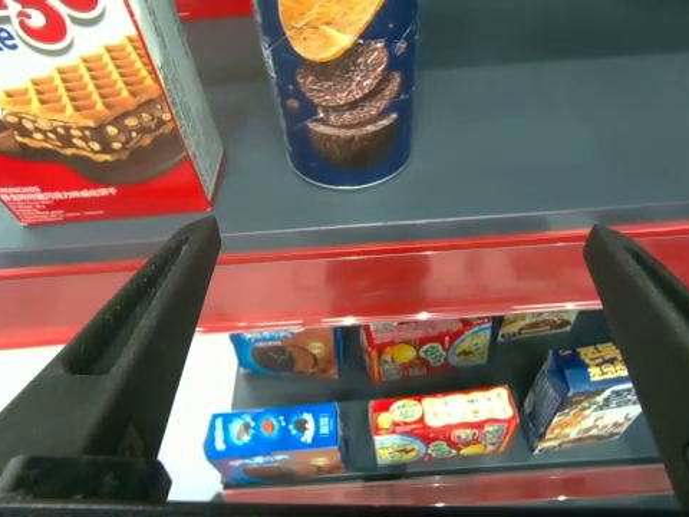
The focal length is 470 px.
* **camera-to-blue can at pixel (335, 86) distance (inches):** 7.8
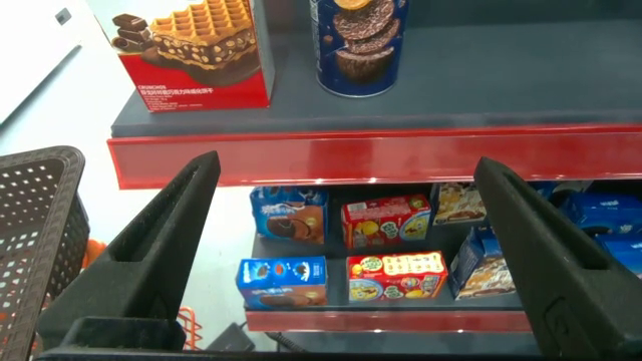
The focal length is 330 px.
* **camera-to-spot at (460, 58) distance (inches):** 11.0
